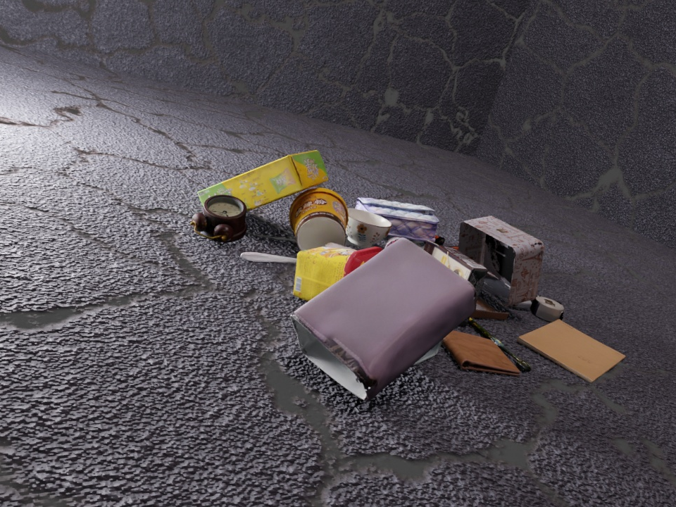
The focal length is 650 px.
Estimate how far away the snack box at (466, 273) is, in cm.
116.1
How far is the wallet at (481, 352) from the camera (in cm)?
103.0
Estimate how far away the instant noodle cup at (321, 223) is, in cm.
125.3
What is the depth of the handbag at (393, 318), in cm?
83.4
